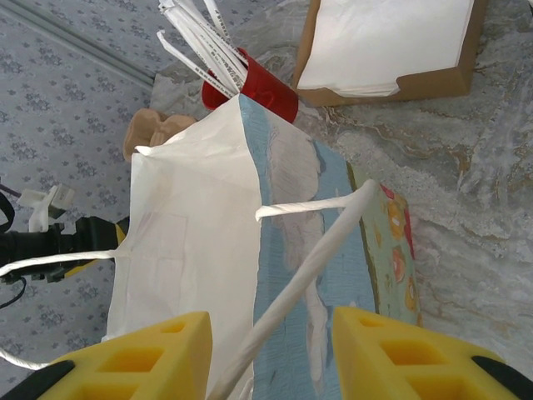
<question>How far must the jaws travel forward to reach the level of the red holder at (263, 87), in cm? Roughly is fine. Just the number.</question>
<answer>40</answer>
